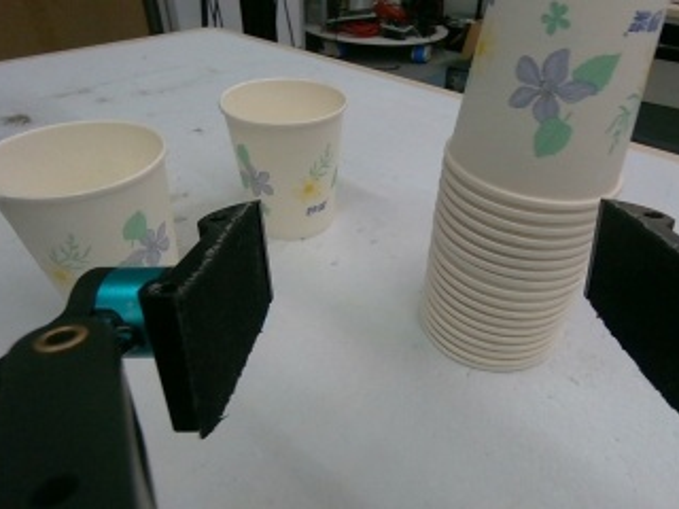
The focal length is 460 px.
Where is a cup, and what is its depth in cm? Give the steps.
Position in the image: (281, 111)
Edges: (282, 79), (282, 238)
Size in pixels = 238 - 79 = 159 px
Real size ~ 9.9 cm
Depth = focal length * real size / size in pixels = 460 * 9.9 / 159 = 28.6 cm
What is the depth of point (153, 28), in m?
1.794
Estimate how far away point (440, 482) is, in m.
0.174
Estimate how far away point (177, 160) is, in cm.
36.1
